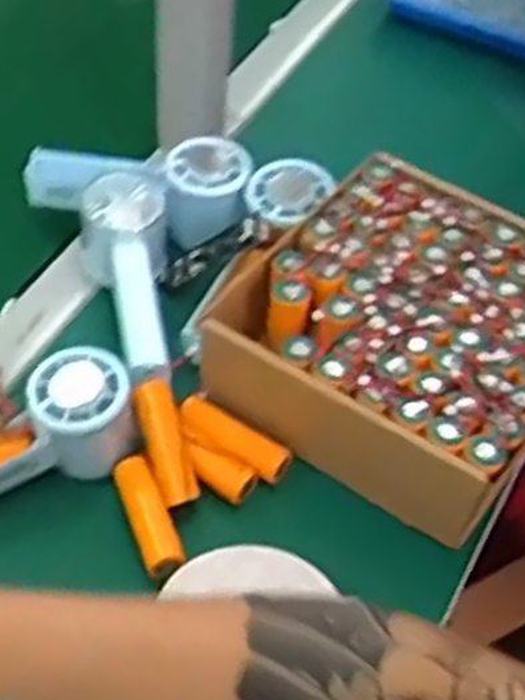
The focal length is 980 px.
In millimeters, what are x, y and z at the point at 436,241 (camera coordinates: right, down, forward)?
(106, -64, 624)

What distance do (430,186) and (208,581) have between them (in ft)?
0.965

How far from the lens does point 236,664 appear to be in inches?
13.33

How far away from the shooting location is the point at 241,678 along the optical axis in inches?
13.37

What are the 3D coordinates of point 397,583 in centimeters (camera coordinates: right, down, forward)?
(9.3, 16.1, 66.8)

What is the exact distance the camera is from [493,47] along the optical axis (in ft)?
2.765

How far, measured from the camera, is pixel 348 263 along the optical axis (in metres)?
0.604

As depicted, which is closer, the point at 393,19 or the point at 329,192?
the point at 329,192

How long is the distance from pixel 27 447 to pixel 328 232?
0.737 ft

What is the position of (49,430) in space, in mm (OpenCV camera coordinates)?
(-118, 44, 532)

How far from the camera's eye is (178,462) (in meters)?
0.553

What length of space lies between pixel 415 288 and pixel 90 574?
0.251 meters

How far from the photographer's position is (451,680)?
1.127 ft

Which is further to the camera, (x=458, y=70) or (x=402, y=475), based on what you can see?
(x=458, y=70)

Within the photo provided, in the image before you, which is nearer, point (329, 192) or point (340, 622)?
point (340, 622)

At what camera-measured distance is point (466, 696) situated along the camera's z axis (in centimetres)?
34.1

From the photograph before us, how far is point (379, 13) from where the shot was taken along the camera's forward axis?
0.915 m

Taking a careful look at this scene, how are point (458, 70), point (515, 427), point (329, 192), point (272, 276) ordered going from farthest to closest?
point (458, 70) > point (329, 192) > point (272, 276) > point (515, 427)

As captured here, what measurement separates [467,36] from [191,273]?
0.352m

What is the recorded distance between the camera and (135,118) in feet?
3.590

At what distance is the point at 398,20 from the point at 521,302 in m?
0.406

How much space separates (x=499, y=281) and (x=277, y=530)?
0.710 ft

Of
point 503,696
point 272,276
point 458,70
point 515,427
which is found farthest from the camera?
point 458,70
